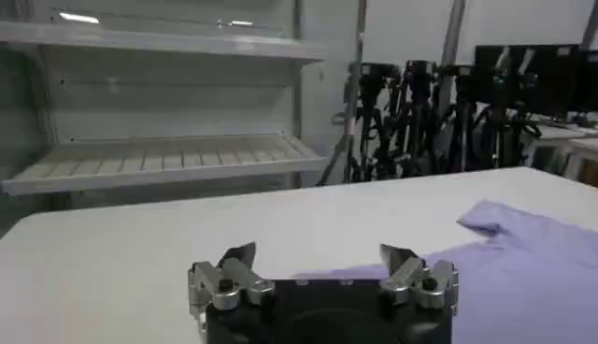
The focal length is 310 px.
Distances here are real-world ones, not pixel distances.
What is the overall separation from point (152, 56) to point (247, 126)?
0.433 meters

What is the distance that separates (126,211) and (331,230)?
0.348 m

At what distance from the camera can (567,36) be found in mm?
2144

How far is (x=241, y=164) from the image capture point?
976 millimetres

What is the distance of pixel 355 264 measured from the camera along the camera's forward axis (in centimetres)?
41.7

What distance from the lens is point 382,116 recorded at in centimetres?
126.7

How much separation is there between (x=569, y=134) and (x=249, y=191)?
1.633 m

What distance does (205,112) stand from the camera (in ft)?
4.057

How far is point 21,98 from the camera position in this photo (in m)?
0.926

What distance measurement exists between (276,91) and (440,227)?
970mm

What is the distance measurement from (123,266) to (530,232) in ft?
2.059

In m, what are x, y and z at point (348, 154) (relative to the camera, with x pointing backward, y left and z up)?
(-0.986, -0.156, 0.068)

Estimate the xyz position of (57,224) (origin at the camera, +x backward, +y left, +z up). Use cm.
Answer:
(-47.4, 37.6, -7.6)

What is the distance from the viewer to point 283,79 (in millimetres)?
1306

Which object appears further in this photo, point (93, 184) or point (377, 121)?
point (377, 121)

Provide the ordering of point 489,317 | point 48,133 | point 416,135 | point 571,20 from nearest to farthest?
point 489,317
point 48,133
point 416,135
point 571,20

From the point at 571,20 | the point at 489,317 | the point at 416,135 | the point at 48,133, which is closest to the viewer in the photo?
the point at 489,317

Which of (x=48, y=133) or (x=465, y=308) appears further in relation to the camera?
(x=48, y=133)

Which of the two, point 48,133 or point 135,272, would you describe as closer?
point 135,272

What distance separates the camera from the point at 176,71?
1153 millimetres

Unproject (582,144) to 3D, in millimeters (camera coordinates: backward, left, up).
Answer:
(-1328, -1226, 137)

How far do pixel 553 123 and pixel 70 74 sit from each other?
237.5 cm

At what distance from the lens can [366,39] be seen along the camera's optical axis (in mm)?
1610
